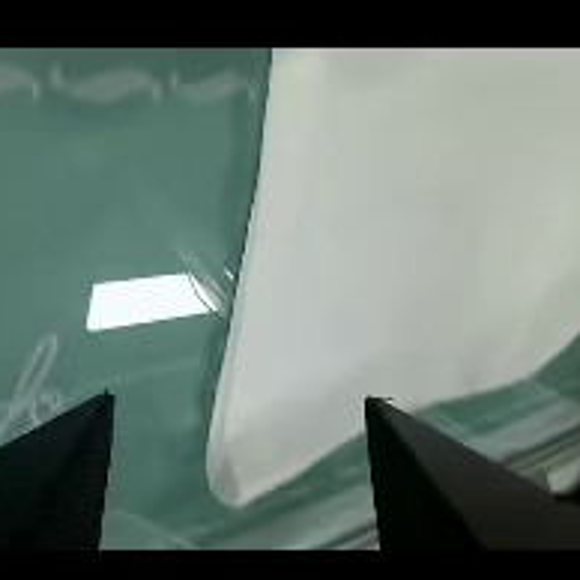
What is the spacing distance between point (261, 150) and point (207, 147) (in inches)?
0.85

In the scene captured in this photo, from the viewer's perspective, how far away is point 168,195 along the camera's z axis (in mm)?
233

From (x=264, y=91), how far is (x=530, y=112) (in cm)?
15.4

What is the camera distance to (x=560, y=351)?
0.52 meters

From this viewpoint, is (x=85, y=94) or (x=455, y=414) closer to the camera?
(x=85, y=94)

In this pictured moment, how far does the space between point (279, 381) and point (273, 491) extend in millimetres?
84

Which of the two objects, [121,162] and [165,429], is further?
[165,429]

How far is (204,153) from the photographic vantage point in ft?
0.77

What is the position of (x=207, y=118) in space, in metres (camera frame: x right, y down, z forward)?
(-0.026, -0.054, 0.227)

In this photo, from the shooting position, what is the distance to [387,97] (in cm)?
27.2

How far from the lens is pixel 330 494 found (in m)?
0.42

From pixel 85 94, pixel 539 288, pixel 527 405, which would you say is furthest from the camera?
pixel 527 405

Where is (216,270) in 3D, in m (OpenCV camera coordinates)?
(-0.027, -0.007, 0.262)

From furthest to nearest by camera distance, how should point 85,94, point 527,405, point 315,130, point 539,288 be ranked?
point 527,405 > point 539,288 > point 315,130 > point 85,94

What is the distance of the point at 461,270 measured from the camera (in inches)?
14.58

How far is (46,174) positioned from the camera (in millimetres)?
203

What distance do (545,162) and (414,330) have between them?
0.344 ft

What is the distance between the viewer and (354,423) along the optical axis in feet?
1.27

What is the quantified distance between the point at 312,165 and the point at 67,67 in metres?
0.10

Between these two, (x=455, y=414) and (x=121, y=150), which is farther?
(x=455, y=414)

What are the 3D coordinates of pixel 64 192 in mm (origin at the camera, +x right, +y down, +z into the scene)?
(-67, -29, 209)

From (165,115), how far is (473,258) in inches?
8.06

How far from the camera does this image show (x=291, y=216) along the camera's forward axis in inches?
10.68
